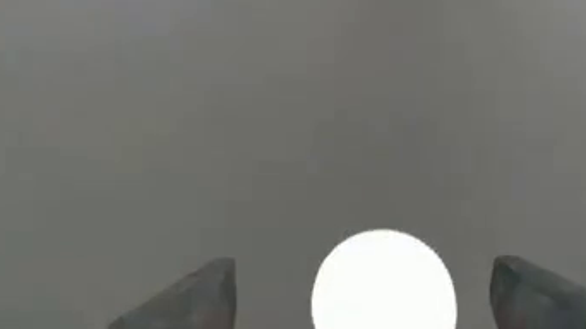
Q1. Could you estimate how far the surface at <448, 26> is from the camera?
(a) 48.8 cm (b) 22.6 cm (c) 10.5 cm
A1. (b) 22.6 cm

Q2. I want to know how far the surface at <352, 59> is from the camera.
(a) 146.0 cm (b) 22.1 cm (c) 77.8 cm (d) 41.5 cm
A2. (b) 22.1 cm

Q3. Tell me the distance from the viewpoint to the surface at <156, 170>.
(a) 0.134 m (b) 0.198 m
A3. (b) 0.198 m

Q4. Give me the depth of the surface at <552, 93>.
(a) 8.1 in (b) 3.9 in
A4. (a) 8.1 in

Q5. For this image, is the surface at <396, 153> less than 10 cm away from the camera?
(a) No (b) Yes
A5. (a) No

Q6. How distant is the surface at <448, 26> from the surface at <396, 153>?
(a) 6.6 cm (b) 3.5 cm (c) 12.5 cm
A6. (a) 6.6 cm

